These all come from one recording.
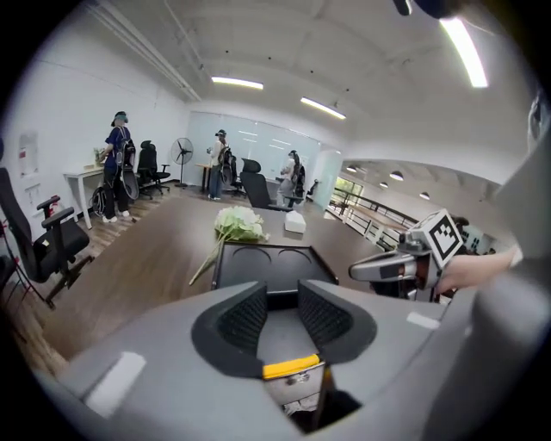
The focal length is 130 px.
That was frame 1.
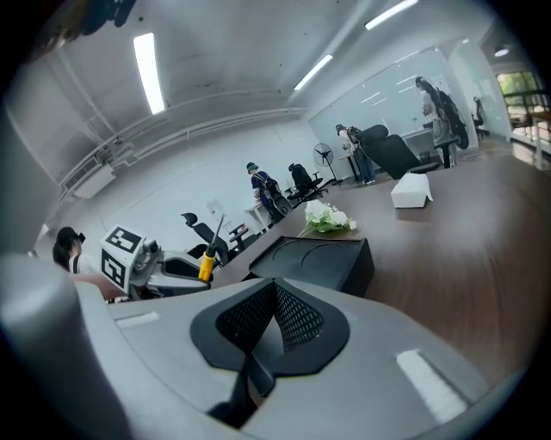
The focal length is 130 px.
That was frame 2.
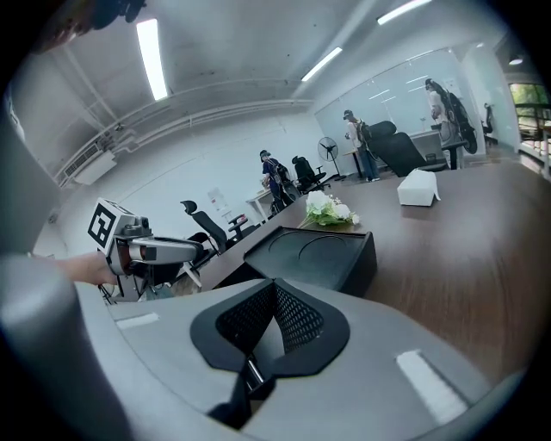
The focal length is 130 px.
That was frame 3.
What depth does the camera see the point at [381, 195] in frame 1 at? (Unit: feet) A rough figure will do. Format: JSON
{"value_ft": 13}
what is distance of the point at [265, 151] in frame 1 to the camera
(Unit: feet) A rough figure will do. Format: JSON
{"value_ft": 12}
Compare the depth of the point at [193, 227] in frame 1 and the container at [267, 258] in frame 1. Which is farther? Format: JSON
{"value": "point at [193, 227] in frame 1"}
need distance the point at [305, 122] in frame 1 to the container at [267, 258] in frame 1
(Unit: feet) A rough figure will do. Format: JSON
{"value_ft": 15}
